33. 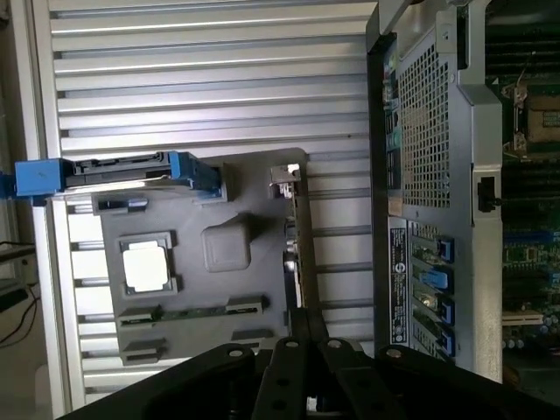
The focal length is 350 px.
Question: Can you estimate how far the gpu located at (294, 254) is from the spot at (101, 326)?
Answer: approx 23.7 cm

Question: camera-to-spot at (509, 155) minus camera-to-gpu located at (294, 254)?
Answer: About 5.0 cm.

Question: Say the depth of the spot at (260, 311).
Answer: Roughly 33.8 cm from the viewpoint.

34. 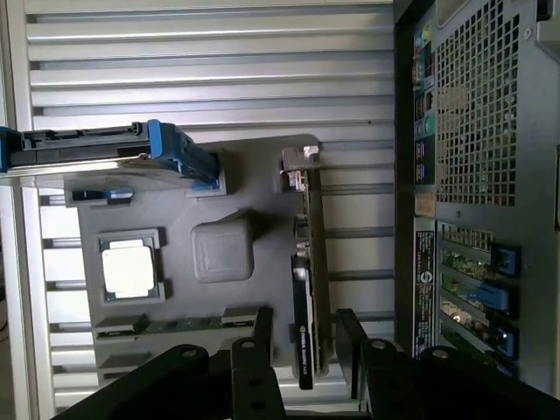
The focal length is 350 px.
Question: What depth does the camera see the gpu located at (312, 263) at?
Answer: Roughly 23.1 cm from the viewpoint.

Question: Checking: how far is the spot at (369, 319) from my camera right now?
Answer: Depth: 31.5 cm.

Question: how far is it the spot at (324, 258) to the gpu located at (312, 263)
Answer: approx 7.8 cm

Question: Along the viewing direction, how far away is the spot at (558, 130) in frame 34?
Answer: 13.9 cm from the camera.

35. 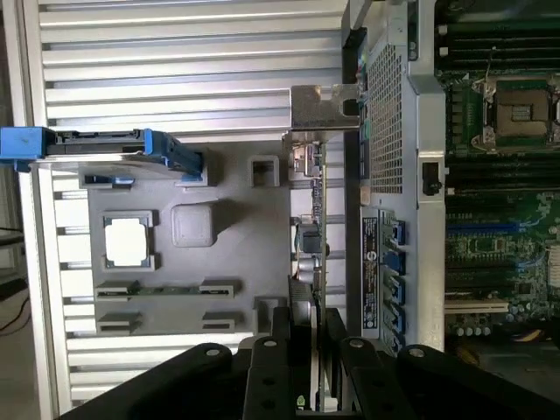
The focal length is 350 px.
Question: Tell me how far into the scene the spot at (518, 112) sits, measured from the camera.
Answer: I'd say 34.4 cm.

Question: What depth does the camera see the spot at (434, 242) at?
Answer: Its depth is about 20.5 cm.

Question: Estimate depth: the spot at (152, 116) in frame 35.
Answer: It's 37.2 cm away.

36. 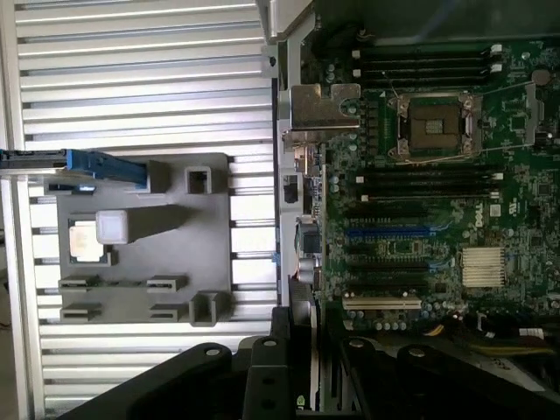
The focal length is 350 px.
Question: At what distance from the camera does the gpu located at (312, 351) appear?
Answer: About 13.2 cm.

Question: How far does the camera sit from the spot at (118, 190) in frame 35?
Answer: That's 36.8 cm.

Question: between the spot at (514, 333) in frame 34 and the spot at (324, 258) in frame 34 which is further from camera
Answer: The spot at (324, 258) in frame 34 is further away.

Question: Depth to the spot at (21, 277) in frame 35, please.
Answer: It's 113.0 cm away.

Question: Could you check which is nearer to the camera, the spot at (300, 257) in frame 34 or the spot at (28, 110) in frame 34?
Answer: Closer: the spot at (300, 257) in frame 34

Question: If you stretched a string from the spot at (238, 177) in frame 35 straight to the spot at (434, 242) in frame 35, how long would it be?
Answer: roughly 22.2 cm

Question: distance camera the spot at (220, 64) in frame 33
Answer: The depth is 35.3 cm.

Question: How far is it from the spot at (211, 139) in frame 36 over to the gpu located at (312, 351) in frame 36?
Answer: My estimate is 33.6 cm.

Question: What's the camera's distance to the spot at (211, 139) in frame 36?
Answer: The depth is 42.0 cm.

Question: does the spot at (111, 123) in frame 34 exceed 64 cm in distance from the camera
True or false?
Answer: false

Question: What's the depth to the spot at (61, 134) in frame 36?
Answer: The spot at (61, 134) in frame 36 sits about 43.1 cm away.

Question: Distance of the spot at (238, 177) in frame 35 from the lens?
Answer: Somewhere near 37.0 cm.

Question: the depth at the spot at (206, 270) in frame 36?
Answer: The depth is 42.2 cm.

